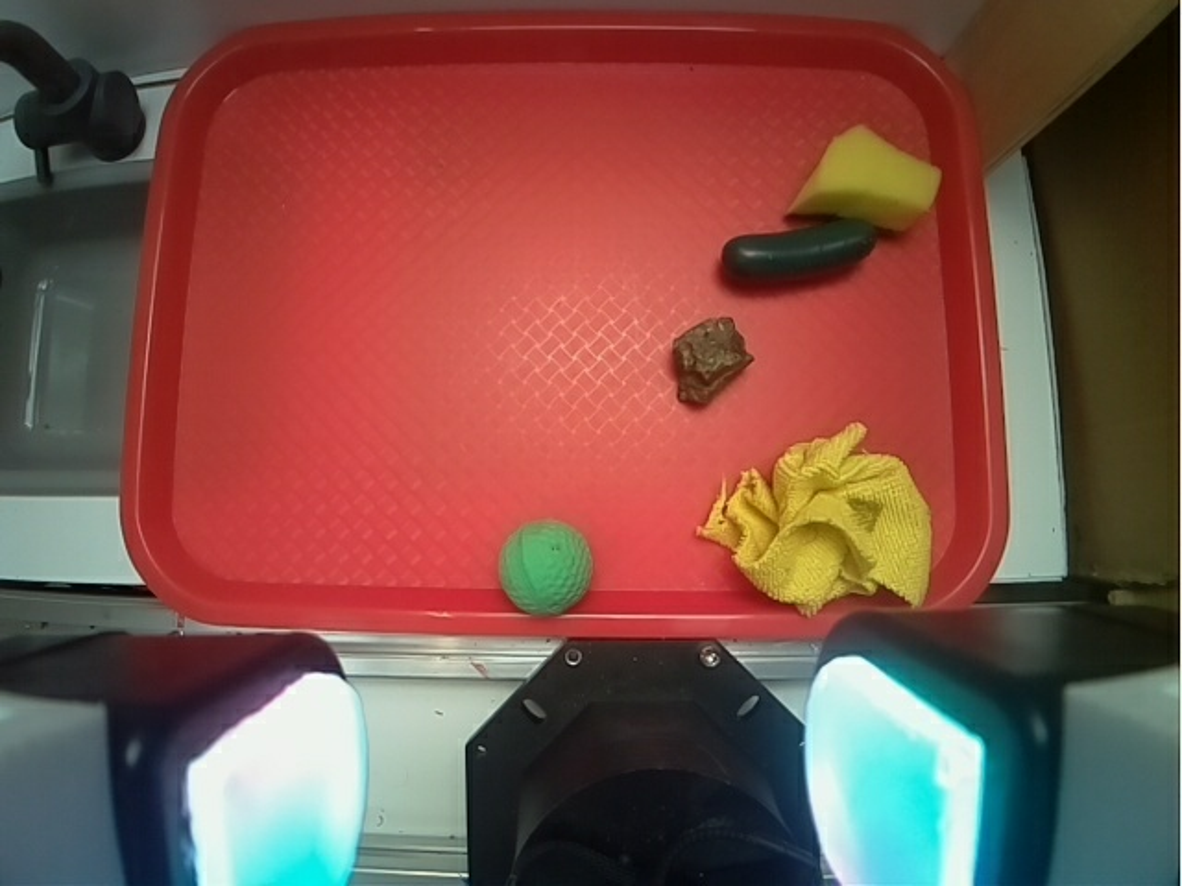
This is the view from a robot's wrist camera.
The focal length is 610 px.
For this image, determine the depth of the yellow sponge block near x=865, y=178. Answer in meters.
0.266
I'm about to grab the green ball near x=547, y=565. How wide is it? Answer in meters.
0.039
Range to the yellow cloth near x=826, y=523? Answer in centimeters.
25.4
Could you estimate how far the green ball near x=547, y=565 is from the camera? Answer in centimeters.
25.3
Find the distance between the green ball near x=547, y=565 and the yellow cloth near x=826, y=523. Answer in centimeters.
11.9
